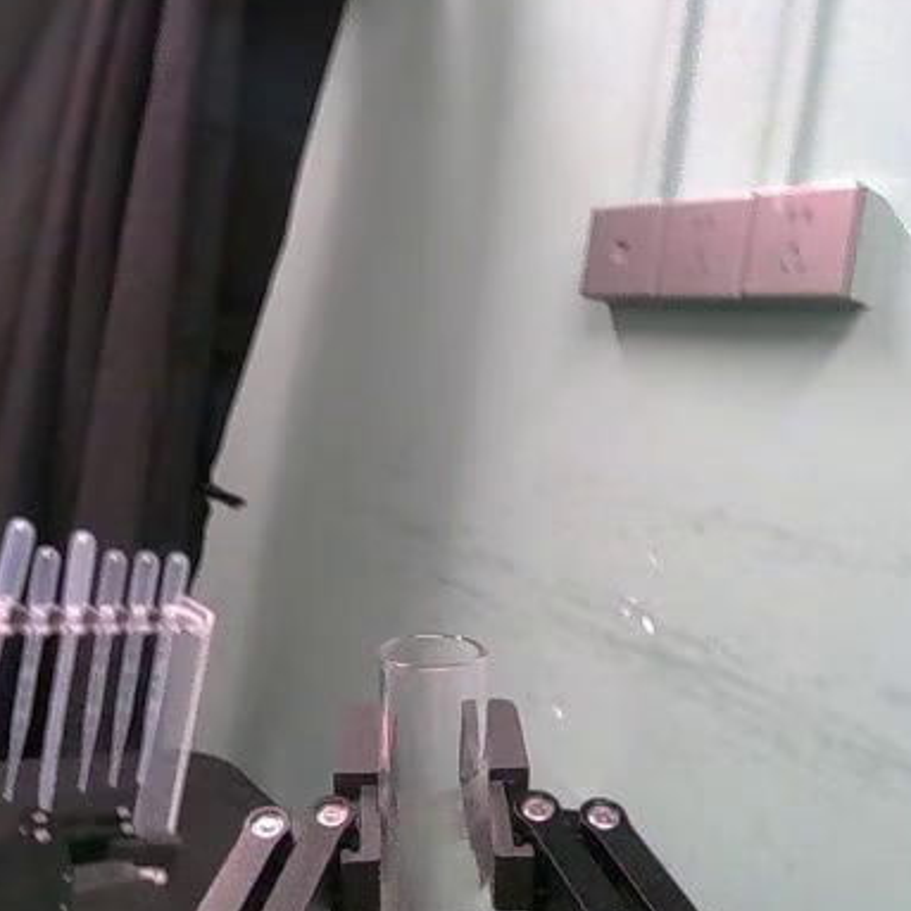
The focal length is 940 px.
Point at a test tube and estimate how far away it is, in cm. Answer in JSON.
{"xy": [434, 774], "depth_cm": 14.7}
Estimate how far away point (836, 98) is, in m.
0.762
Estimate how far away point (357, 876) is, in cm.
14.2
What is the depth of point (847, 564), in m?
0.706
